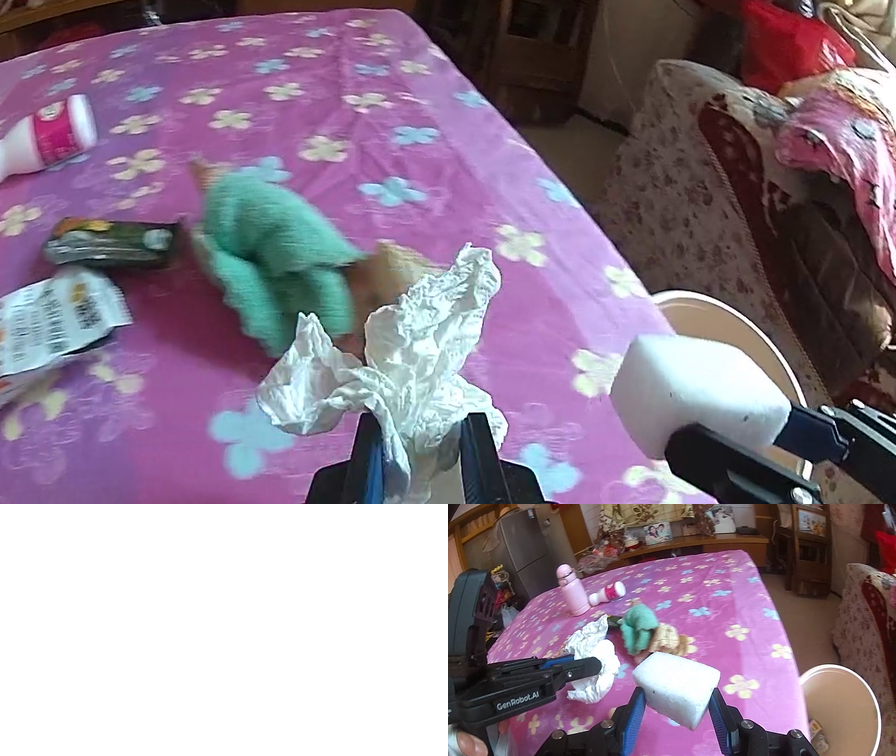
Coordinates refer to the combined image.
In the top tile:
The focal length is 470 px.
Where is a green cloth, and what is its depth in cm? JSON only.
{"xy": [281, 249], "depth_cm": 21.1}
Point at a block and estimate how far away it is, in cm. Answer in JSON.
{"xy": [694, 394], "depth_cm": 11.8}
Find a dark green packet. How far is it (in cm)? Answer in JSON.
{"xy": [113, 245], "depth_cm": 21.3}
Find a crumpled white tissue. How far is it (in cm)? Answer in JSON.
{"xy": [410, 364], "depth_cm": 11.3}
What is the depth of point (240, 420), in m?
0.196
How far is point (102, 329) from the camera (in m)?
0.186
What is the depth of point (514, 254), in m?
0.304
